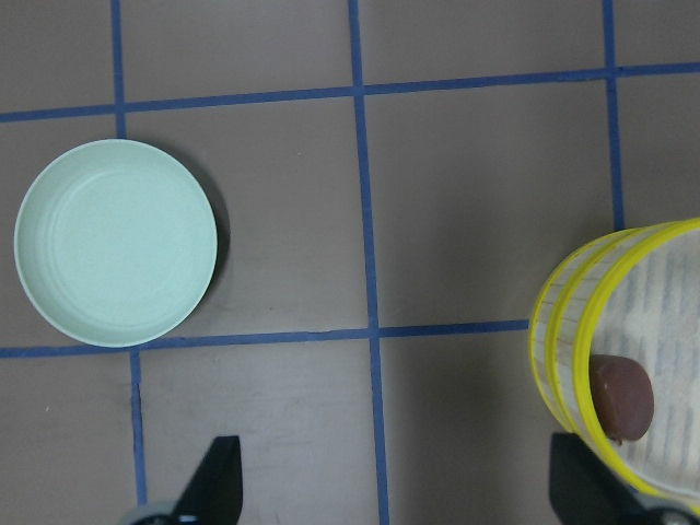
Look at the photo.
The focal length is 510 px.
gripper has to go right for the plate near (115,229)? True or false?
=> false
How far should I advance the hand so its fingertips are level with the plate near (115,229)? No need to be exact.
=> The plate near (115,229) is 35 cm ahead.
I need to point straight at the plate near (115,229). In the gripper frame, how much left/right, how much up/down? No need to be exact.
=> The gripper should go 25 cm left and 6 cm up.
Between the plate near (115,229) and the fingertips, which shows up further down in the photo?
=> The fingertips are further down in the photo.
